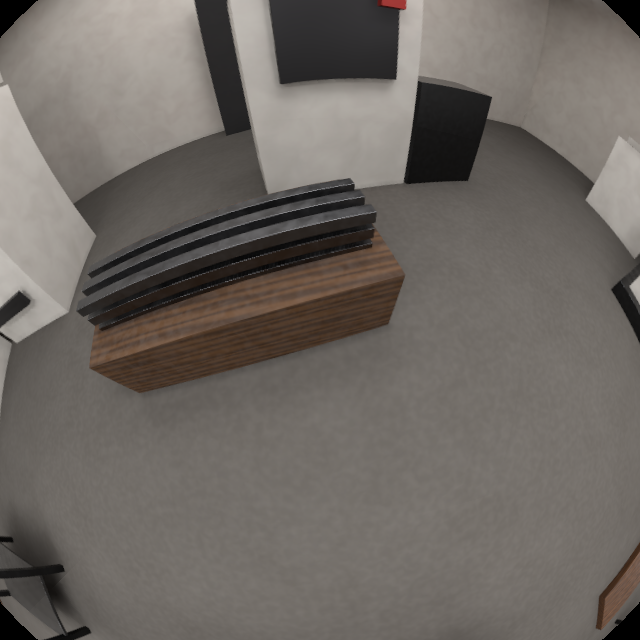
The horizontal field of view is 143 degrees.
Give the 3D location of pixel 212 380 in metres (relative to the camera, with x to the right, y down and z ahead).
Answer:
(-0.605, 0.340, 1.335)

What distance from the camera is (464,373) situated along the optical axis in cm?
126.7

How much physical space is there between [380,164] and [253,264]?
1.70 metres

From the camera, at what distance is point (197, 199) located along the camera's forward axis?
228.2 cm

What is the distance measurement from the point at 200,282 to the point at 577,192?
5652 millimetres

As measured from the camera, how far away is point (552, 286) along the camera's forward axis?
1.52 metres

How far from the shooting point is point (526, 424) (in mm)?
1069

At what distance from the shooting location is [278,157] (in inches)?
66.52

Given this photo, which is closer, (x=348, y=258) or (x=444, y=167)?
(x=348, y=258)

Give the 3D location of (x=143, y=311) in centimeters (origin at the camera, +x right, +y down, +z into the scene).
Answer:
(-83.5, -4.0, 101.9)

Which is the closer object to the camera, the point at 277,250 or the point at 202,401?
the point at 277,250

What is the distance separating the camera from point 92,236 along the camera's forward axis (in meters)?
2.19

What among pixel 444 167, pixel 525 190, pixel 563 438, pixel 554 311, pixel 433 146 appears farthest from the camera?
pixel 525 190

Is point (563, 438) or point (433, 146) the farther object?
point (433, 146)

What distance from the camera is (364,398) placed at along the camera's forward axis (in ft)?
4.10

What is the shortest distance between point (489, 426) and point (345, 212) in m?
1.31

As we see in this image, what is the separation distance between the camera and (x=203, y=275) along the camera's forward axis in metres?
0.98

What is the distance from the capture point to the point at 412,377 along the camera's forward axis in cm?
128.5

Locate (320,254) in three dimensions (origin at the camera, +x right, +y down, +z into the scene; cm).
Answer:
(0.2, -28.6, 109.7)

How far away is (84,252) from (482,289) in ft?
12.94

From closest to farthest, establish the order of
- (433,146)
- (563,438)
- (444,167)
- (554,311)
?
(563,438)
(554,311)
(433,146)
(444,167)

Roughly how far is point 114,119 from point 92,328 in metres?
3.93

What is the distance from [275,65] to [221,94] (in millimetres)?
2707
